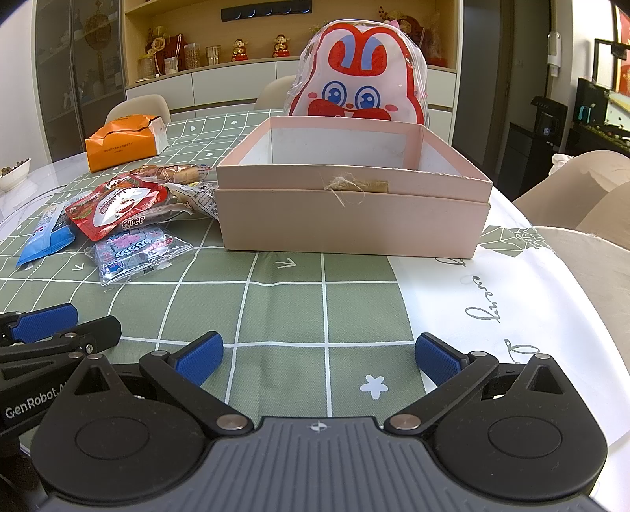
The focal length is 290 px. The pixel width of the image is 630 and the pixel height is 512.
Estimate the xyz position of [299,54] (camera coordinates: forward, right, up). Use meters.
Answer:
(1.251, -0.099, 1.103)

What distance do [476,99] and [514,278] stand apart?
3.196 metres

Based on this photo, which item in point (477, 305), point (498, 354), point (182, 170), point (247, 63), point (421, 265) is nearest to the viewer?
point (498, 354)

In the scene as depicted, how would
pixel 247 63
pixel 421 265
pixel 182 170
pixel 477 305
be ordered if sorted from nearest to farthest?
pixel 477 305 < pixel 421 265 < pixel 182 170 < pixel 247 63

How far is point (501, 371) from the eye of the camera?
77mm

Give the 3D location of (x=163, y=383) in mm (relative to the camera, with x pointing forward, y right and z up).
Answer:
(64, -40, -30)

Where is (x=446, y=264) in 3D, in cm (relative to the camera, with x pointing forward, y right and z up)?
(21.0, 9.8, 0.1)

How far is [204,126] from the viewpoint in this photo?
57.1 centimetres

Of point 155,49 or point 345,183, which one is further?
point 155,49

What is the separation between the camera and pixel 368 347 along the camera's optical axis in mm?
151

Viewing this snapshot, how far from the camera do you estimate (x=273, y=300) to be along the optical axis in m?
0.179

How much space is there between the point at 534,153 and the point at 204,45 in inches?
86.73

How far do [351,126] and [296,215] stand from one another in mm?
202

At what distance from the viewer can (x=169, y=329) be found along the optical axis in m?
0.158

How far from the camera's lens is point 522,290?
17.9 cm

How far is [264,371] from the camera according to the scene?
0.460 feet

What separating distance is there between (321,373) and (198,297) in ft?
0.312

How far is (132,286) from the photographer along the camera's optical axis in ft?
0.614

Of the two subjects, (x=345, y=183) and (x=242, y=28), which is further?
(x=242, y=28)

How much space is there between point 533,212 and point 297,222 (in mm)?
474

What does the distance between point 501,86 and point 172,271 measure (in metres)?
3.198

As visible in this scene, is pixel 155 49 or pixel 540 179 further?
pixel 540 179

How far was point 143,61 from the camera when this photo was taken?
44.38 inches
